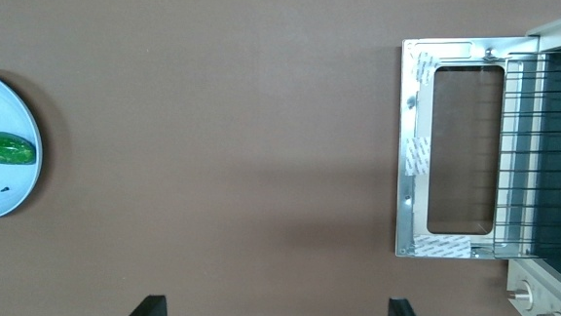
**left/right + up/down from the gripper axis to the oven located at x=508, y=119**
Go 26.6 cm right and 7.5 cm up.

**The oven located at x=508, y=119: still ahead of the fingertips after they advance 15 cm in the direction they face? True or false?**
true

